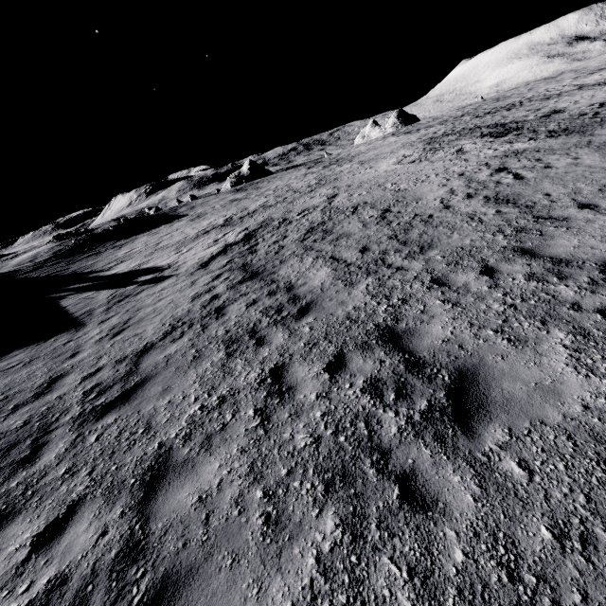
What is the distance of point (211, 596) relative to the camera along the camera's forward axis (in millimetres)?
2602

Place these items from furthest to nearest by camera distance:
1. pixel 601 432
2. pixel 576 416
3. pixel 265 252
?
pixel 265 252
pixel 576 416
pixel 601 432

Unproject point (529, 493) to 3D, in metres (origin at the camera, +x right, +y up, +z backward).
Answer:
(2.05, -1.72, -2.74)

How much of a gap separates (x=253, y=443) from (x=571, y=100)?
39.5 m

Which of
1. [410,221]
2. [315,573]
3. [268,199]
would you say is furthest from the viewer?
[268,199]

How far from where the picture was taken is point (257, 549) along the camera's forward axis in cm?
284

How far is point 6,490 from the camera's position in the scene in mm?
4332

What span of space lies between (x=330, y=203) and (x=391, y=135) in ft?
193

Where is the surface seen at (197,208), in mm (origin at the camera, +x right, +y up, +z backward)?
(-17052, 15217, -48938)

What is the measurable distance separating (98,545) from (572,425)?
522cm

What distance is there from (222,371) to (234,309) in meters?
2.98

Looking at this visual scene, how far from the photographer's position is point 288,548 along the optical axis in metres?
2.79

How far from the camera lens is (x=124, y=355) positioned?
752cm

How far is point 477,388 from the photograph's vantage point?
155 inches

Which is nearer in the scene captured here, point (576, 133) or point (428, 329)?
point (428, 329)

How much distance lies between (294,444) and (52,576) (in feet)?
8.97

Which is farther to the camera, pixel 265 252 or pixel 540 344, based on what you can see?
pixel 265 252

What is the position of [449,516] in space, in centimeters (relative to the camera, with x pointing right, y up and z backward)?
(132, -192, -272)

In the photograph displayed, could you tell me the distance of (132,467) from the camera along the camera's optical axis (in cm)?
414

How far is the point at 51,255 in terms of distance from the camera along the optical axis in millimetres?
39469

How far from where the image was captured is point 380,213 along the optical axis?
13.5m

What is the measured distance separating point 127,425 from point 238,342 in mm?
2503
